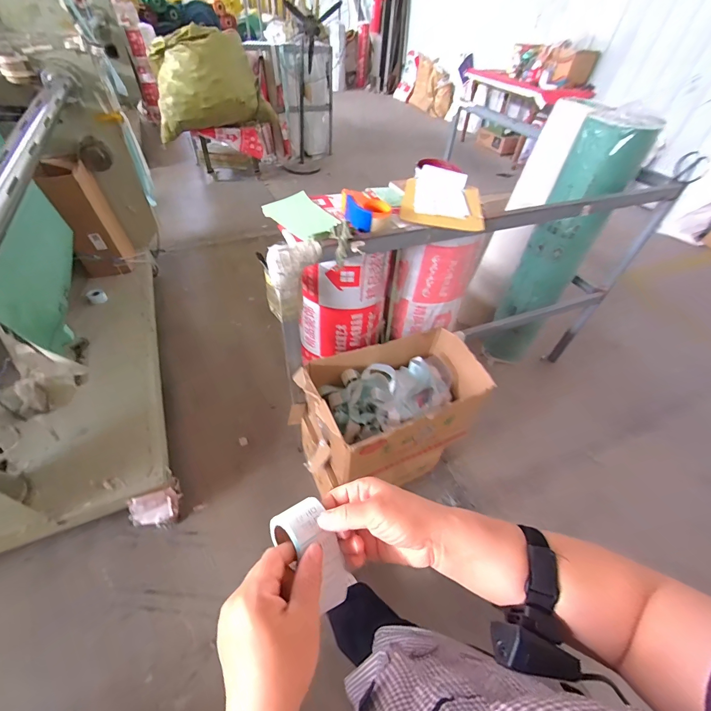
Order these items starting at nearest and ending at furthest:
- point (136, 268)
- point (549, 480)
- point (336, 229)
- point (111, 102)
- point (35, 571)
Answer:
1. point (336, 229)
2. point (35, 571)
3. point (549, 480)
4. point (111, 102)
5. point (136, 268)

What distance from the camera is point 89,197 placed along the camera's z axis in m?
1.641

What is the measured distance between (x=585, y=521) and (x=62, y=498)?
190.8 cm

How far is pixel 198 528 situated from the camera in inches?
49.33

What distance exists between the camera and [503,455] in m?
1.476

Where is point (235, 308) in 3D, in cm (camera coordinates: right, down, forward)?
(-78.2, -30.9, 219.4)

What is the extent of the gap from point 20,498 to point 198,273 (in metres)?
1.504

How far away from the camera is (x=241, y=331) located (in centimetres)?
220.1

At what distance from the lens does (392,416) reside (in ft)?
3.512

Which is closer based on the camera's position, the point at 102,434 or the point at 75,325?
the point at 102,434

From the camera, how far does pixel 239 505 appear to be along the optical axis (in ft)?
4.328

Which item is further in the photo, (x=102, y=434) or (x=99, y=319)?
(x=99, y=319)

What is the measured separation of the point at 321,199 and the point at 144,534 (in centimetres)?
128.5

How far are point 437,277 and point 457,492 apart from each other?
89.2cm

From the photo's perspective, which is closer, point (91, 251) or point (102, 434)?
point (102, 434)

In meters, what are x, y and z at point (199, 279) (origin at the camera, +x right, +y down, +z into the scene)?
(-1.015, -0.495, 2.187)

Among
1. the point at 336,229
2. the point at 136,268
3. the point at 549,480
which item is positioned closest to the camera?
the point at 336,229

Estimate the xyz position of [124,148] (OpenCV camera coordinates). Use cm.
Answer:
(-119.3, -106.7, 173.7)

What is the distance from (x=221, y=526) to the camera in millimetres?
1264

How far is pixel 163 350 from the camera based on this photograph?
2019 mm

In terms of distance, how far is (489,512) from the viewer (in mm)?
1412

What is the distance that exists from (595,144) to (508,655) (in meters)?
1.444

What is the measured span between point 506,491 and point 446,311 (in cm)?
84.0
